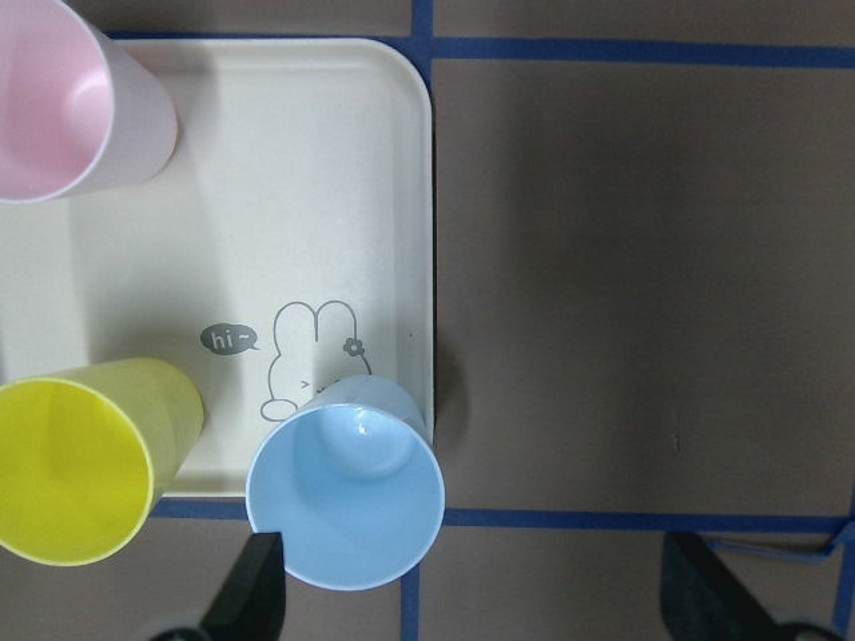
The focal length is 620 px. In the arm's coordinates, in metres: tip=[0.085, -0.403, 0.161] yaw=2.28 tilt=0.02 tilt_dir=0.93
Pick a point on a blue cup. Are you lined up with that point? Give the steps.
Blue cup: pixel (345, 480)
Where the gripper would land: (455, 393)
Error right in the image ≈ -0.056 m
Error up in the image ≈ -0.039 m
Image right, in the arm's axes = (cos(yaw), sin(yaw)) = (cos(2.28), sin(2.28)) = (-0.651, 0.759)
Image up, in the arm's axes = (-sin(yaw), cos(yaw)) = (-0.759, -0.651)
Move = error right · image right + error up · image up = -0.056 · (-0.651, 0.759) + (-0.039) · (-0.759, -0.651) = (0.066, -0.017) m
New position = tip + move = (0.085, -0.403) + (0.066, -0.017) = (0.151, -0.420) m
Length of the move = √(0.066² + (-0.017)²) = 0.068 m
Lined up (within 0.02 m)? 0.068 ≥ 0.02, so no
